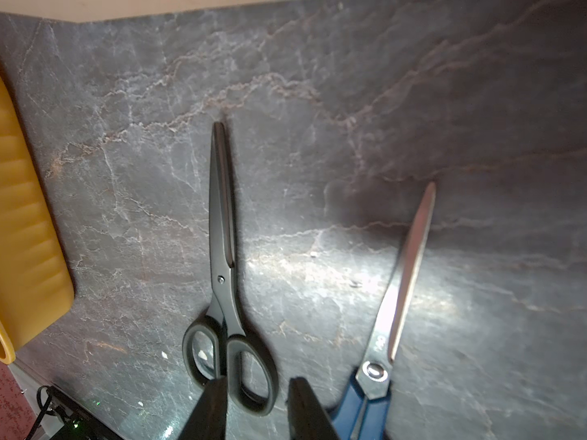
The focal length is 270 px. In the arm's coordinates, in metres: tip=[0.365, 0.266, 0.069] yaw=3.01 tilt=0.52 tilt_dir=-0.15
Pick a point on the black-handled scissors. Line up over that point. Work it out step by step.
Black-handled scissors: pixel (219, 324)
Where the gripper would land: (309, 303)
Error right in the picture ≈ -0.053 m
Error up in the picture ≈ -0.032 m
Picture right, in the arm's axes = (cos(yaw), sin(yaw)) = (cos(3.01), sin(3.01)) = (-0.991, 0.131)
Picture up, in the arm's axes = (-sin(yaw), cos(yaw)) = (-0.131, -0.991)
Move = error right × picture right + error up × picture up = -0.053 × (-0.991, 0.131) + (-0.032) × (-0.131, -0.991) = (0.057, 0.025) m
Target = tip + move = (0.365, 0.266) + (0.057, 0.025) = (0.422, 0.291) m
Length of the move = √(0.057² + 0.025²) = 0.062 m
Lined up already (within 0.02 m)? 0.062 ≥ 0.02, so no
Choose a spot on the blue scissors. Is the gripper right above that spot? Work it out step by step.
Blue scissors: pixel (368, 385)
Where the gripper would land: (309, 303)
Error right in the picture ≈ 0.034 m
Error up in the picture ≈ -0.031 m
Picture right, in the arm's axes = (cos(yaw), sin(yaw)) = (cos(3.01), sin(3.01)) = (-0.991, 0.131)
Picture up, in the arm's axes = (-sin(yaw), cos(yaw)) = (-0.131, -0.991)
Move = error right × picture right + error up × picture up = 0.034 × (-0.991, 0.131) + (-0.031) × (-0.131, -0.991) = (-0.030, 0.035) m
Target = tip + move = (0.365, 0.266) + (-0.030, 0.035) = (0.335, 0.301) m
Length of the move = √((-0.030)² + 0.035²) = 0.046 m
Lined up (within 0.02 m)? 0.046 ≥ 0.02, so no
